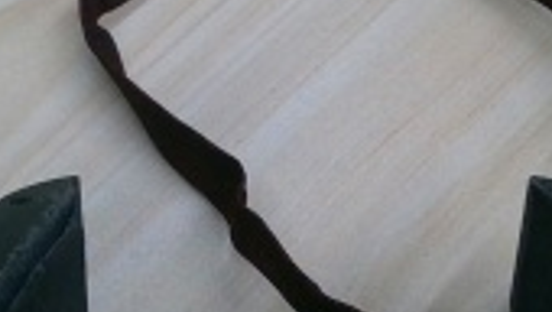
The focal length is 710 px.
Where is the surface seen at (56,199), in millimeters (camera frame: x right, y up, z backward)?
(-29, -6, -92)

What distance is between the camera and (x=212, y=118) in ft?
0.55

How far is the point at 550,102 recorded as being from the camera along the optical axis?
0.586 ft

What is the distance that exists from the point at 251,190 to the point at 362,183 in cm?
2.5

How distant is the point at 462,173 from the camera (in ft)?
0.55

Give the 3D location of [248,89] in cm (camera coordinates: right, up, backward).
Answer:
(-0.7, 1.6, -17.3)

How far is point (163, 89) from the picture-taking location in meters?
0.17

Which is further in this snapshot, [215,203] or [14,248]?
[215,203]

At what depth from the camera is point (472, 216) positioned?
162 mm

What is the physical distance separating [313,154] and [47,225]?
0.09m

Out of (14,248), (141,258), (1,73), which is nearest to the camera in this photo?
(14,248)

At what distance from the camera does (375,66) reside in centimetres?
18.0

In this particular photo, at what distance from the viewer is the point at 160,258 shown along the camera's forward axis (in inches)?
5.90

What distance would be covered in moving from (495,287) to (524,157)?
0.114ft

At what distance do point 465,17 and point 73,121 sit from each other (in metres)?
0.10

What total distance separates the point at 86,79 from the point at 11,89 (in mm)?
18

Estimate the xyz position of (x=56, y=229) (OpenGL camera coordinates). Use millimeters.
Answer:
(-28, -9, -88)

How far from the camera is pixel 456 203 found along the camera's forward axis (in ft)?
0.53

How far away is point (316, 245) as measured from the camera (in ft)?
0.51

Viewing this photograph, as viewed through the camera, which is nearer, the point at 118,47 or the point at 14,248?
the point at 14,248

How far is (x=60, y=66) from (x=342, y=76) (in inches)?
2.74

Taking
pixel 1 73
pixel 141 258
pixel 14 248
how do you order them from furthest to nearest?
pixel 1 73 → pixel 141 258 → pixel 14 248

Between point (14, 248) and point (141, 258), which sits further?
point (141, 258)
